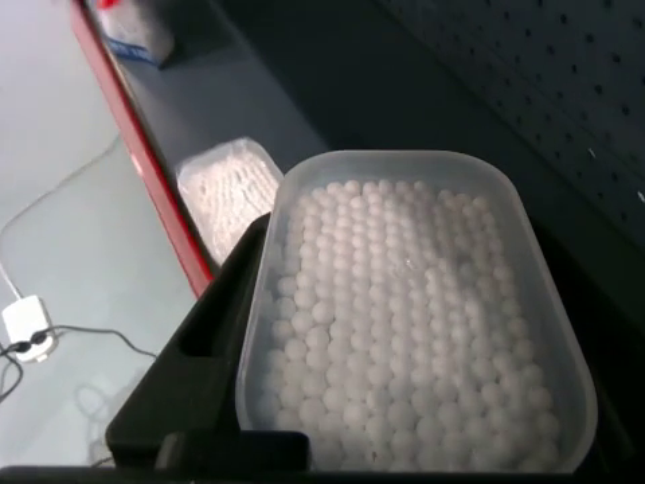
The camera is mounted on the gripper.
Q: What's the camera's distance to the lid at (415, 323)? Round it.
A: The lid at (415, 323) has a depth from the camera of 9 cm.
Q: Would you say pixel (456, 59) or pixel (395, 210) is farther from the camera?
A: When pixel (456, 59) and pixel (395, 210) are compared by camera distance, the farther is pixel (456, 59).
Q: Which one's further back, pixel (341, 186) or pixel (61, 391)?
A: Looking at pixel (341, 186) and pixel (61, 391), the one further back is pixel (61, 391).
Q: What distance is pixel (112, 183) from the camera at? Round it.
A: From the lens, pixel (112, 183) is about 152 cm away.
Q: How far does the camera sit from pixel (414, 223)? Round it.
A: Measured from the camera, pixel (414, 223) is 11 cm away.
Q: what is distance of pixel (307, 297) to the camera
Round it.
A: From where the picture was taken, pixel (307, 297) is about 10 cm away.
